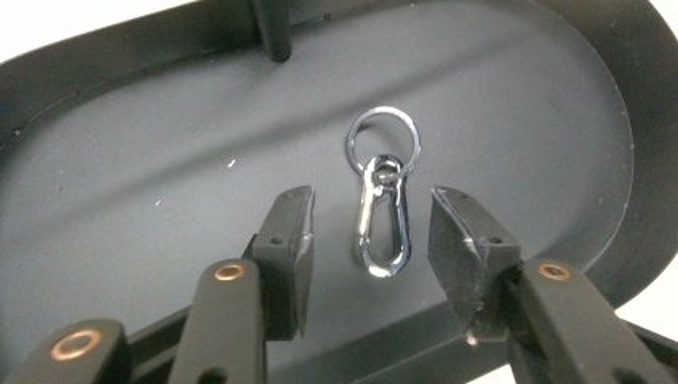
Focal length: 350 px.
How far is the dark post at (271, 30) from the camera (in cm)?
13.8
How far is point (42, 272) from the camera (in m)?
0.132
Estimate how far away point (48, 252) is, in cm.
13.3
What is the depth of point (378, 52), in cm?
15.4
